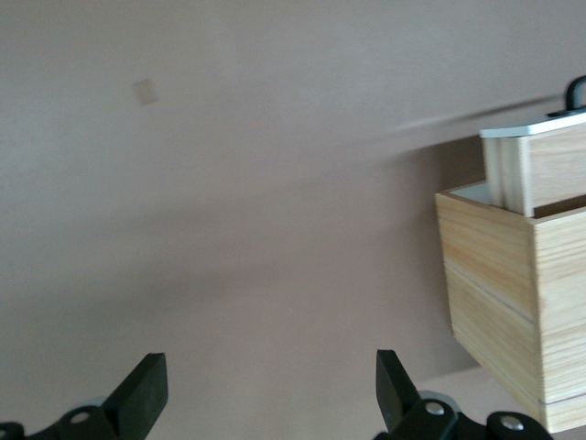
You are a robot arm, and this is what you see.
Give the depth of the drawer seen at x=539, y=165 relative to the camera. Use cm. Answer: 37.7
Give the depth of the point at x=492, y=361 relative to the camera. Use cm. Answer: 48.3
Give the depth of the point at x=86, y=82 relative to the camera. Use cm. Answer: 45.1
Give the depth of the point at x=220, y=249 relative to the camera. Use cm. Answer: 52.2
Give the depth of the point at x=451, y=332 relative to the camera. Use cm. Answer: 59.9
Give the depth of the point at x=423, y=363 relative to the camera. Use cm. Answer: 60.8
